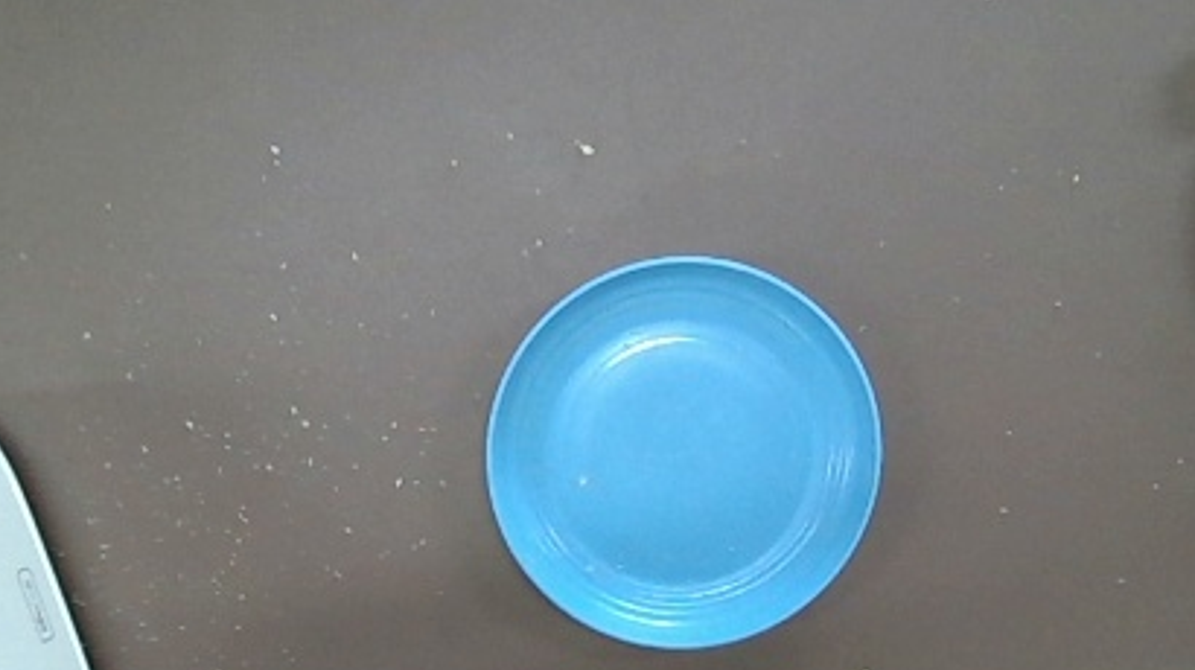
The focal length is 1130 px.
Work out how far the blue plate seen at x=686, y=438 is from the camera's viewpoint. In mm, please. 581
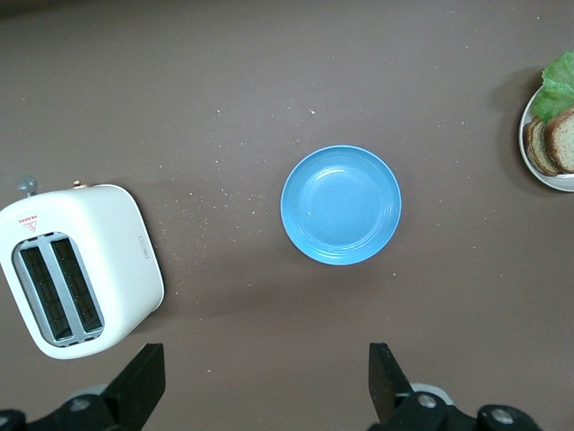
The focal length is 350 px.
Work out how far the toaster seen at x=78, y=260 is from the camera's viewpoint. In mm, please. 440
